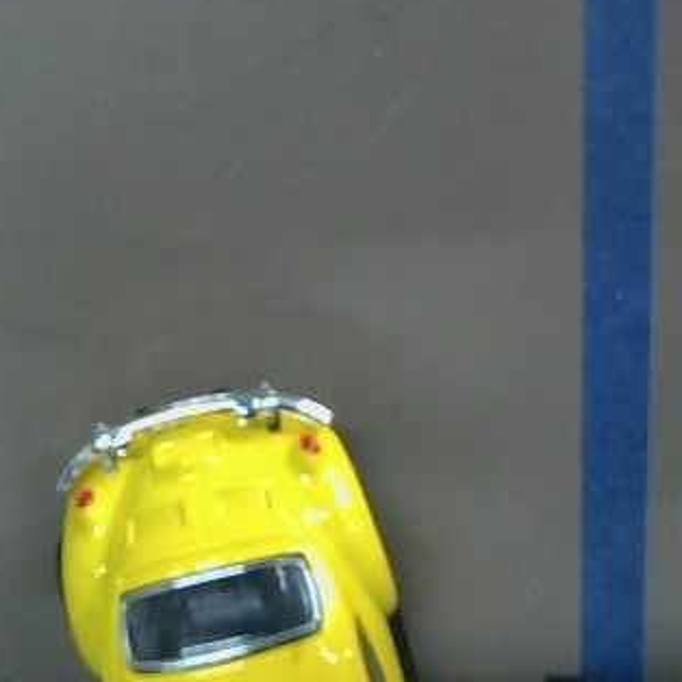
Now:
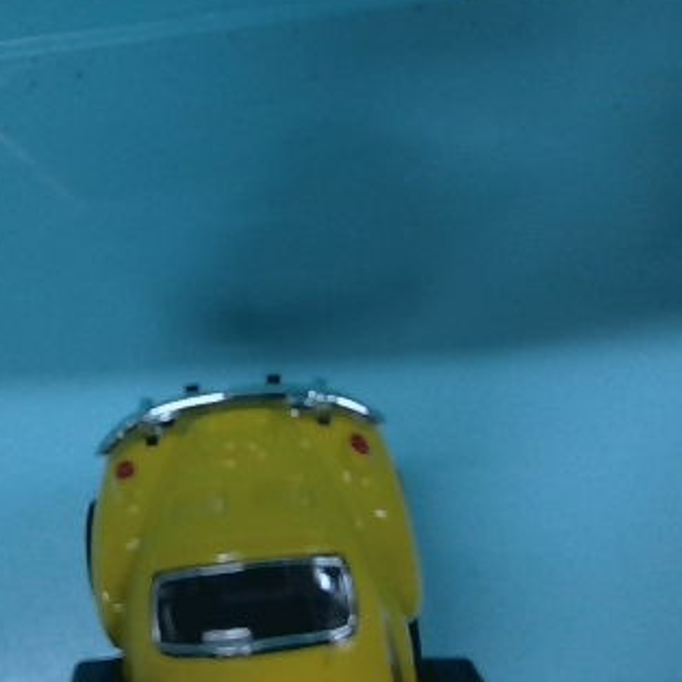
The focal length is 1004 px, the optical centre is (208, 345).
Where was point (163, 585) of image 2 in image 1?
moved
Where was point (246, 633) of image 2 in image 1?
moved
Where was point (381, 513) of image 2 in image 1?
moved
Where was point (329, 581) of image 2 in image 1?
moved
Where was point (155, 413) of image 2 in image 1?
moved
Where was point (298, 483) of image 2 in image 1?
moved
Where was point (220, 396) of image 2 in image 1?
moved
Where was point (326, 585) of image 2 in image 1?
moved
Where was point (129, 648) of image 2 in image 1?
moved
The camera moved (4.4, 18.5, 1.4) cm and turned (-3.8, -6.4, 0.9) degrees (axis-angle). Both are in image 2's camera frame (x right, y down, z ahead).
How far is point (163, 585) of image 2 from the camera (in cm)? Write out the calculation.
Same point in image 1: it moved, so can't triangulate
Depth ~ 13.0 cm
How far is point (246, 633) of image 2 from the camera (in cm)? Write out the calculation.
Same point in image 1: it moved, so can't triangulate
Depth ~ 12.8 cm
